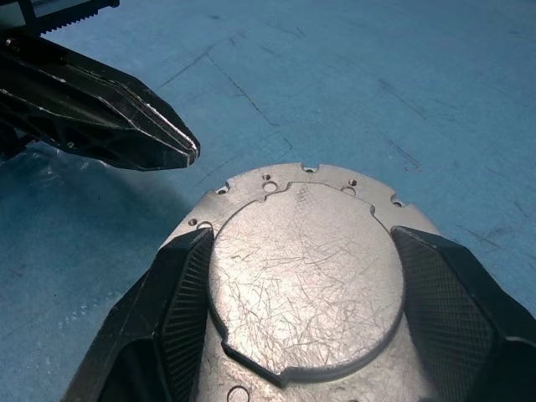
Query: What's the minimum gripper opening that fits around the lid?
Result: 5.4 centimetres
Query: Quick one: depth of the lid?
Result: 9.0 centimetres
